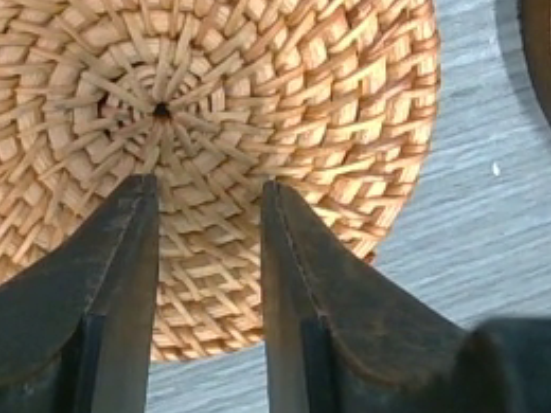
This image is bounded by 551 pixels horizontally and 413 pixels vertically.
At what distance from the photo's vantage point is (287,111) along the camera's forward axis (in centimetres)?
14.8

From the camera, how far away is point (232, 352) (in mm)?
170

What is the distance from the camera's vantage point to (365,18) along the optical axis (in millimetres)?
143

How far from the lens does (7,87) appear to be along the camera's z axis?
0.136 metres

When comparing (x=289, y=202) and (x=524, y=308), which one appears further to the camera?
(x=524, y=308)

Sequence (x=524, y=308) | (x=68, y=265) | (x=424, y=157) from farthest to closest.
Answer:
(x=524, y=308), (x=424, y=157), (x=68, y=265)

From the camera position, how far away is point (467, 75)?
16.0 cm

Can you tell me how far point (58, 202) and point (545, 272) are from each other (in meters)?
0.103

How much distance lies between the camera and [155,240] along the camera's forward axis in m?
0.147

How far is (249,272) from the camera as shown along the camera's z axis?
0.162 m

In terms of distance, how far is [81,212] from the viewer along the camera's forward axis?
0.148 meters

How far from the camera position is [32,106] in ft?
0.453

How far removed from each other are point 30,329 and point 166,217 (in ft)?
0.242

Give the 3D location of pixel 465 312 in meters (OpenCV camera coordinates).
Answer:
(0.040, 0.022, 0.183)

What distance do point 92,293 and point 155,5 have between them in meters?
0.061

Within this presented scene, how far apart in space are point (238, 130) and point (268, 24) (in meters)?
0.020

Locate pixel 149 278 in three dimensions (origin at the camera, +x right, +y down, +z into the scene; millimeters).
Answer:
(-20, 11, 134)

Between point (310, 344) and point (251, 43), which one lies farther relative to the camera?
point (251, 43)

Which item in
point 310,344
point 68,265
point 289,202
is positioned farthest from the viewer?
point 289,202

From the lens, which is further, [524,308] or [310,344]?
[524,308]

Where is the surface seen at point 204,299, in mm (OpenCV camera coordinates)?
(-14, 18, 162)

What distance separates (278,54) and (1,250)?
0.060 meters

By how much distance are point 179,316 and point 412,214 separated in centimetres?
5.0
